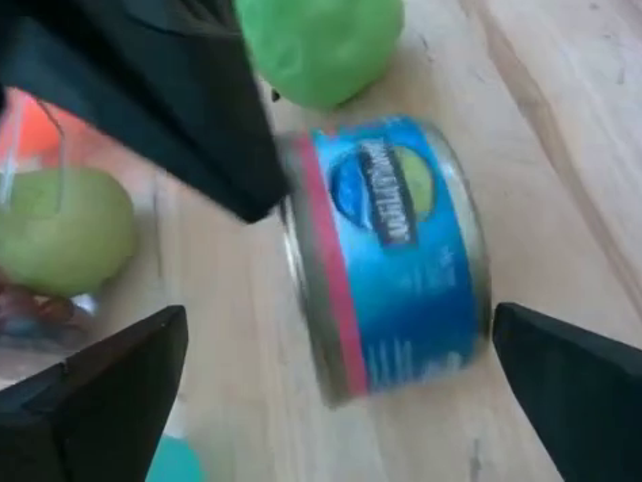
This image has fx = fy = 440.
(1) to point at the blue label how must the gripper move in left right and up down
Solution: 11 mm to the right, 19 mm up
